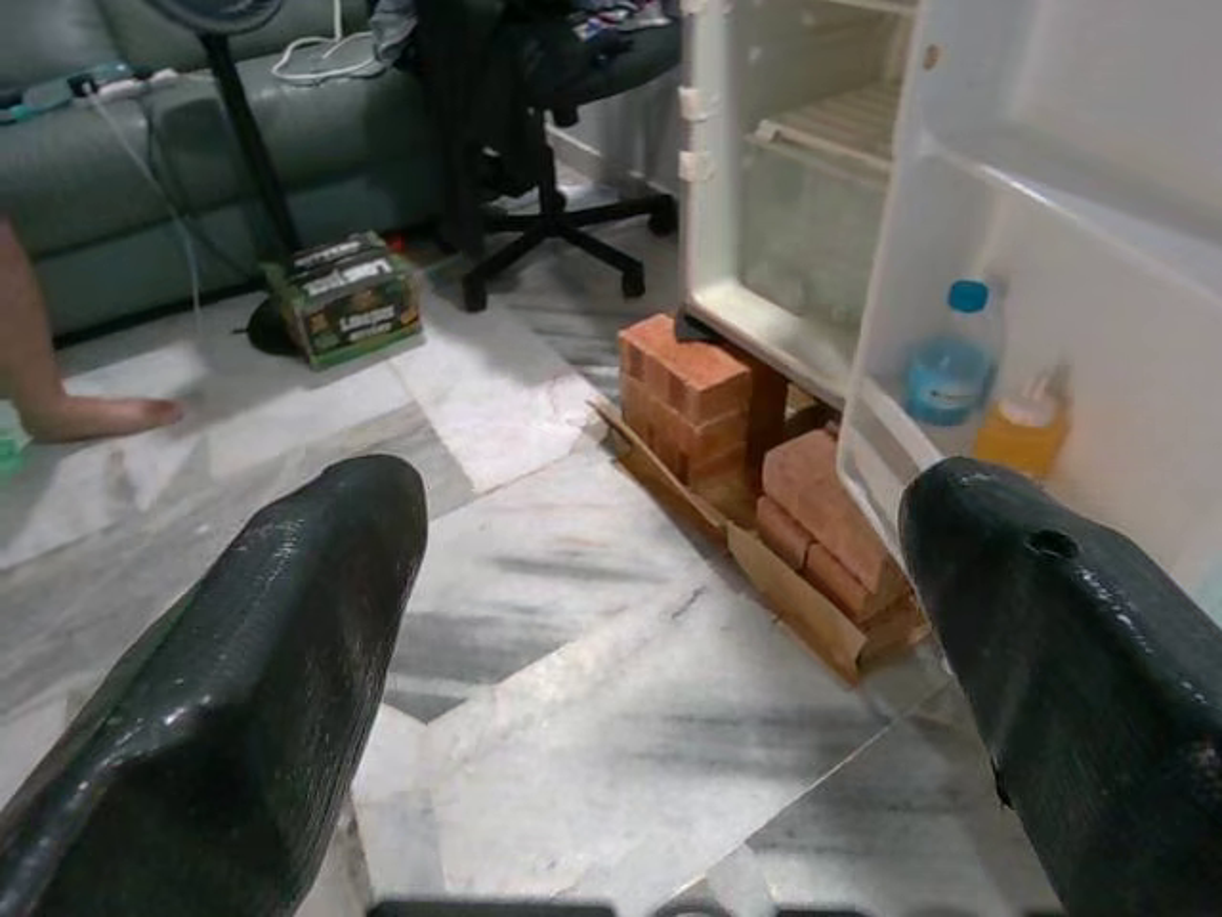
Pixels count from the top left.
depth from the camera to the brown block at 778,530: 37.1 inches.
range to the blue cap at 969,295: 23.6 inches.
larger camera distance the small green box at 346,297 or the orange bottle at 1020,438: The small green box.
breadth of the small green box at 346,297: 9.7 inches.
